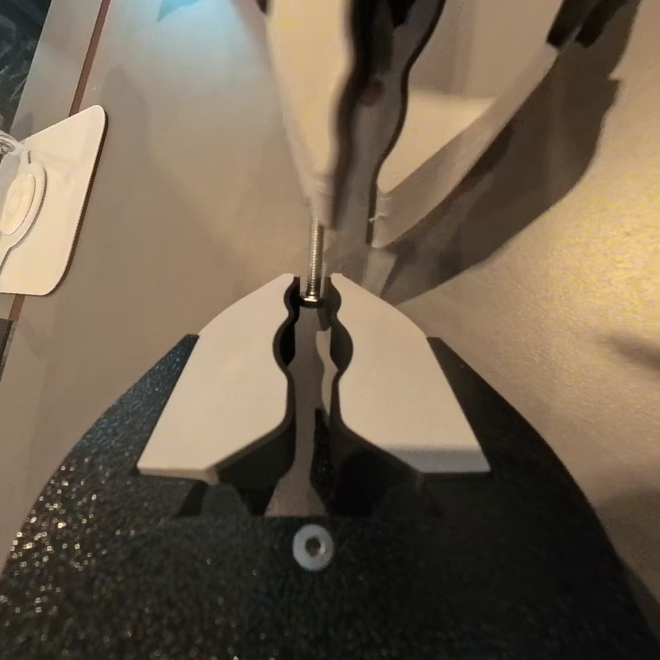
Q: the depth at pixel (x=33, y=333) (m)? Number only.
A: 0.268
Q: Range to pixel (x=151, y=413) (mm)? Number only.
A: 73
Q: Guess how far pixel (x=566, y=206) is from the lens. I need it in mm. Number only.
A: 113
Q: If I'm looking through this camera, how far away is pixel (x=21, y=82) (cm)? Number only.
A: 213.2
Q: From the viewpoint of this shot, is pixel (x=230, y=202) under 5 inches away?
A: no
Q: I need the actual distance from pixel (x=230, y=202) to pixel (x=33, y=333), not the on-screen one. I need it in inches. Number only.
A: 8.4
